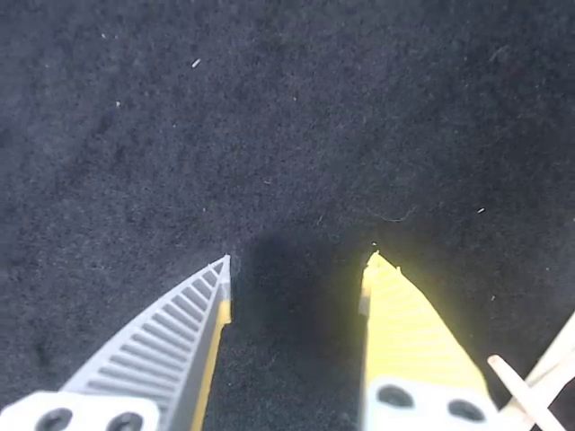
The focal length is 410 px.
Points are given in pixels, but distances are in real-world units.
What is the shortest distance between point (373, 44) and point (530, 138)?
0.186 ft

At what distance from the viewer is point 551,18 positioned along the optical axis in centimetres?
11.8

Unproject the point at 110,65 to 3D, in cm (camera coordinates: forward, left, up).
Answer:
(12.1, 4.9, 4.3)

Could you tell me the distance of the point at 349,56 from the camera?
12.0 centimetres

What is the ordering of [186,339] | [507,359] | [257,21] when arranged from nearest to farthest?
[186,339] < [257,21] < [507,359]

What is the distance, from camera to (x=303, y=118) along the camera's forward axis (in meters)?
0.12

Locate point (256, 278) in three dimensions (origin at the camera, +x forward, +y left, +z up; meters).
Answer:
(0.135, 0.007, -0.023)

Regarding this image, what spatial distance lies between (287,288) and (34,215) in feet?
0.28

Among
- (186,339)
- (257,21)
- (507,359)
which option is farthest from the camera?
(507,359)

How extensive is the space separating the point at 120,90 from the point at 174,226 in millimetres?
44

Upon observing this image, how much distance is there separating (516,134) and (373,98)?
45 millimetres

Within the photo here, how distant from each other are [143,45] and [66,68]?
2.4 centimetres

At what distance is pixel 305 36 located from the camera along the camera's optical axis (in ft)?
0.39

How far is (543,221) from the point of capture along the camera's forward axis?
0.13m

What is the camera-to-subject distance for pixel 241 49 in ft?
0.39

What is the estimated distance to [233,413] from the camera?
0.15 meters

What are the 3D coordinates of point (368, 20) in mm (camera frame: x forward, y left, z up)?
(118, -26, 55)

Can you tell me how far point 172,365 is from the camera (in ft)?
0.28

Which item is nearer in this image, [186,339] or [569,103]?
[186,339]

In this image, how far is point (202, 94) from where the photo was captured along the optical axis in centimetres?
12.3

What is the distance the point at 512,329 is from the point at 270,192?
94mm

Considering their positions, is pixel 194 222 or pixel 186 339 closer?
pixel 186 339
